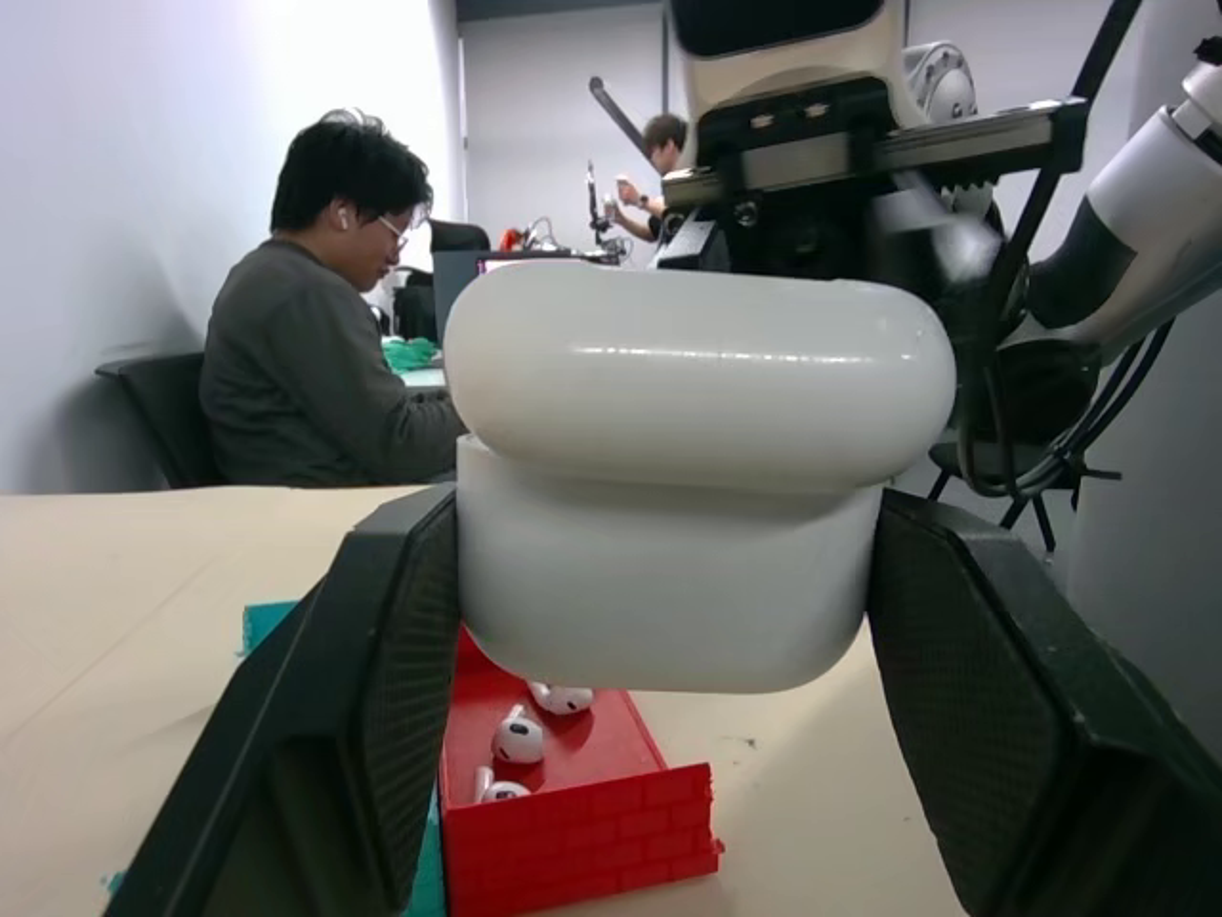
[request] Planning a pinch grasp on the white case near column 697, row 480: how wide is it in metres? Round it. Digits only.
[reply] 0.05
